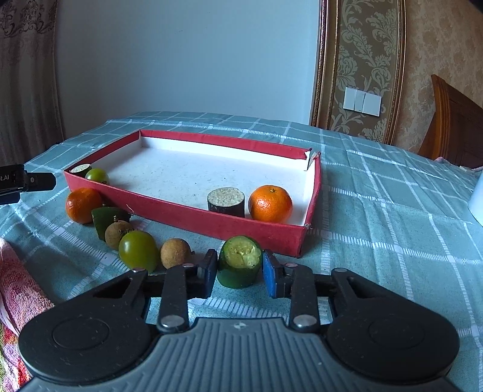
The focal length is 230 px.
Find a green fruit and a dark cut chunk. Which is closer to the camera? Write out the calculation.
Green fruit: pixel (97, 175), depth ≈ 24.0 cm
Dark cut chunk: pixel (225, 201), depth ≈ 19.8 cm
Compare the depths: 19.8 < 24.0
Closer: dark cut chunk
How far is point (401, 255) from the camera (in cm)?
18.9
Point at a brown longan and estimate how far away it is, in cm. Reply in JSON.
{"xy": [176, 252], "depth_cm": 16.2}
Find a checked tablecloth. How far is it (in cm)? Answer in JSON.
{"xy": [392, 211], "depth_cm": 25.9}
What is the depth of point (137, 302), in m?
0.067
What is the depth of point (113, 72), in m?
0.782
